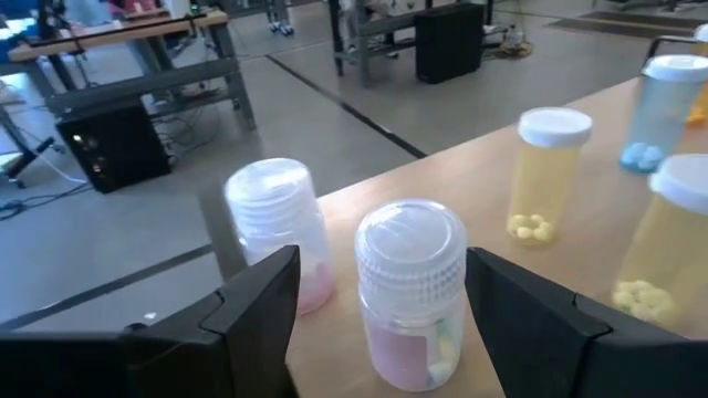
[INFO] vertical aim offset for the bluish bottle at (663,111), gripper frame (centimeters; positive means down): -3.6
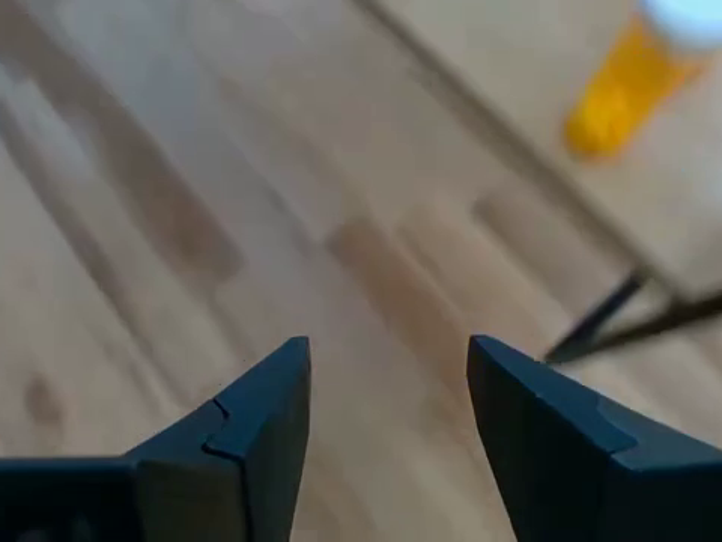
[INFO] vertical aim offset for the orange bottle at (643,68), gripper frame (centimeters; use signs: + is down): -6.2
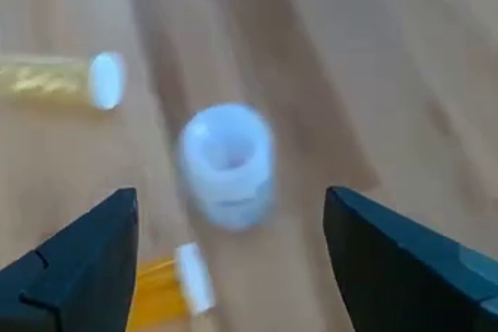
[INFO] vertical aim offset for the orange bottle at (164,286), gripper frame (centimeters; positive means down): 8.0
